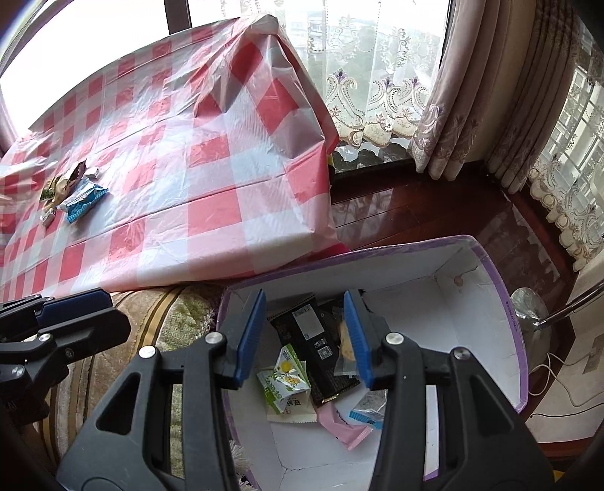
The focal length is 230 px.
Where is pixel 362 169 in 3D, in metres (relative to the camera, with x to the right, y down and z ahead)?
(0.274, -0.314, 1.058)

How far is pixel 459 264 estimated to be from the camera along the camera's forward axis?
271 mm

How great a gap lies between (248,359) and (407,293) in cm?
30.2

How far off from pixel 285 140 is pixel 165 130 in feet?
0.810

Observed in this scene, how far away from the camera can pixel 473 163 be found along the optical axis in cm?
116.2

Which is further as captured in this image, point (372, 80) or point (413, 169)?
point (413, 169)

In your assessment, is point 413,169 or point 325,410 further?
point 413,169

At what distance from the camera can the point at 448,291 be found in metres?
0.302

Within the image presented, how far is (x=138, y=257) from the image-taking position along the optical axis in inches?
7.52

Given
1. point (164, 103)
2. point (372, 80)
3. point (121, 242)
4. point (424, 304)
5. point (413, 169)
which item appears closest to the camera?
point (121, 242)

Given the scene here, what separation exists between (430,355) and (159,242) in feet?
0.784

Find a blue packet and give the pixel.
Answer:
[85,200]

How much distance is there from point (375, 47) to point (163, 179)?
0.873 m

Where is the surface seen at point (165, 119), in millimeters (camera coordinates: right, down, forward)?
(-267, -221, 347)

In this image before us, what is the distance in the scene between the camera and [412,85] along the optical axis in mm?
833

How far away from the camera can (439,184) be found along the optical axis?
1.173 meters

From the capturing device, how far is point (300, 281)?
0.248 metres

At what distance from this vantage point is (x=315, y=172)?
0.229 meters

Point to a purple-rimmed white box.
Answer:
(506,302)

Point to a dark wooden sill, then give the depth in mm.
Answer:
[415,212], 1060 mm
